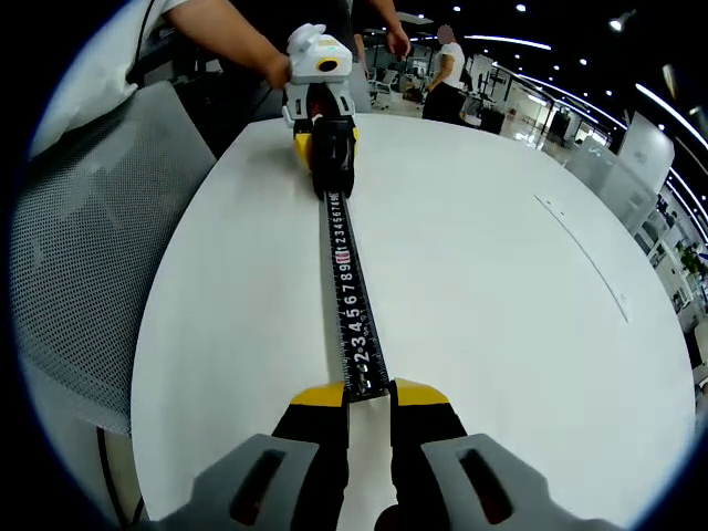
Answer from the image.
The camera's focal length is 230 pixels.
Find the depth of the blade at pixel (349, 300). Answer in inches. 6.0 inches
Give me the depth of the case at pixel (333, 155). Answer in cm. 21.6 centimeters
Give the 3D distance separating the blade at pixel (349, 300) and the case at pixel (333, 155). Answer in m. 0.152 meters
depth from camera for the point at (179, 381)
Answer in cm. 11.7 centimeters
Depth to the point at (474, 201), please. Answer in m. 0.290 meters
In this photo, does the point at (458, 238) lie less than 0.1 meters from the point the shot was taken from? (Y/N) N
